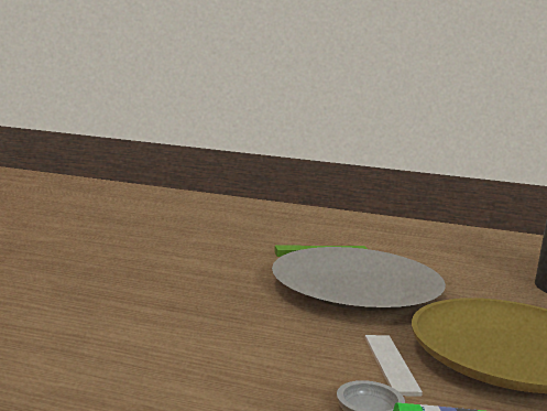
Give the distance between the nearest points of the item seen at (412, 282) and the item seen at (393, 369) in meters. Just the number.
0.03

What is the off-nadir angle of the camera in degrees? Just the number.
75

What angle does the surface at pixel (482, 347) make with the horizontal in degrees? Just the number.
0

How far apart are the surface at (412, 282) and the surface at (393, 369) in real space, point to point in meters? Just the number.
0.21

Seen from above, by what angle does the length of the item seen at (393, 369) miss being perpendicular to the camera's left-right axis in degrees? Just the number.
7

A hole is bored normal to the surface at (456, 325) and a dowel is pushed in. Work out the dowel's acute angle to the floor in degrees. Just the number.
68

